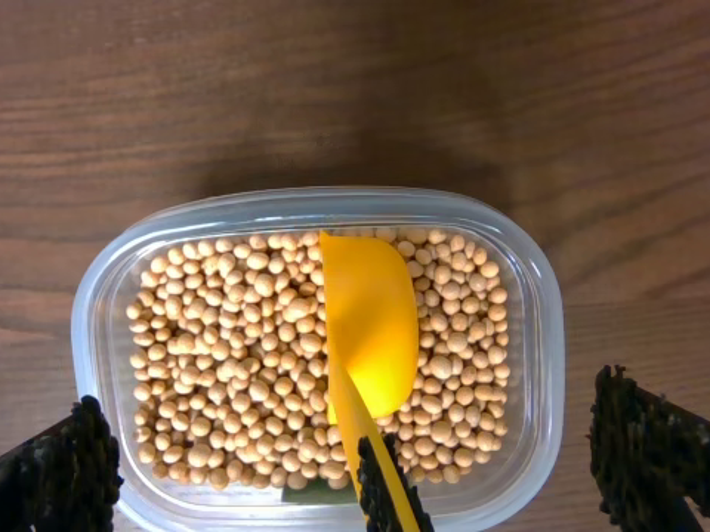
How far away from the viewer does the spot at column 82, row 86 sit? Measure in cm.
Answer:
I'd say 21.1 cm.
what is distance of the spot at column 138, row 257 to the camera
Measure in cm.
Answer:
Roughly 15.6 cm.
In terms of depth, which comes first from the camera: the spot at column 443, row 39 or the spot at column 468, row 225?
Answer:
The spot at column 468, row 225, I think.
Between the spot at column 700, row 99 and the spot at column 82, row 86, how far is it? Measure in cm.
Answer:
27.7 cm
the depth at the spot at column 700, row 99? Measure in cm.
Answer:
Maybe 21.7 cm.
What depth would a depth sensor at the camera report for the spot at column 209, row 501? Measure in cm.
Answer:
Around 17.3 cm.
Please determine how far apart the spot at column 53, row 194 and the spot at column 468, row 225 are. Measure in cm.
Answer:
Around 18.9 cm, point to point.
